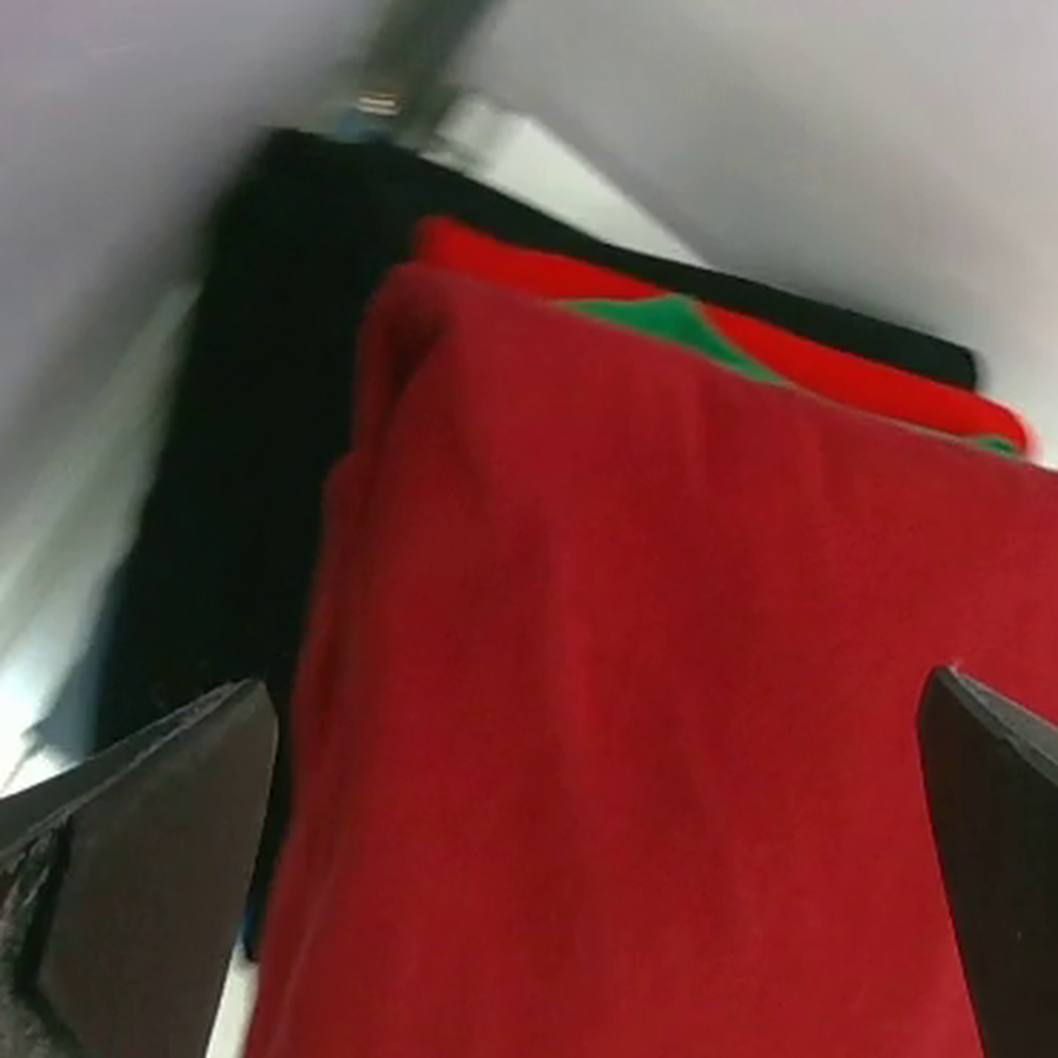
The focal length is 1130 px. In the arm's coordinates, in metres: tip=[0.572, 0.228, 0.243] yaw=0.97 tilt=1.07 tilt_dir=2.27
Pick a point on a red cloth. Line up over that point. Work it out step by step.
Red cloth: at (609, 982)
Where the gripper would land: (450, 712)
Gap right in the picture ≈ 0.038 m
Gap up in the picture ≈ -0.054 m
Picture right, in the arm's axes = (cos(yaw), sin(yaw)) = (cos(0.97), sin(0.97)) = (0.565, 0.825)
Picture up, in the arm's axes = (-sin(yaw), cos(yaw)) = (-0.825, 0.565)
Move = gap right × picture right + gap up × picture up = 0.038 × (0.565, 0.825) + (-0.054) × (-0.825, 0.565) = (0.066, 0.001) m
Goal = tip + move = (0.572, 0.228) + (0.066, 0.001) = (0.638, 0.229) m
Distance to move = √(0.066² + 0.001²) = 0.066 m
Already lined up (within 0.02 m)? 0.066 ≥ 0.02, so no
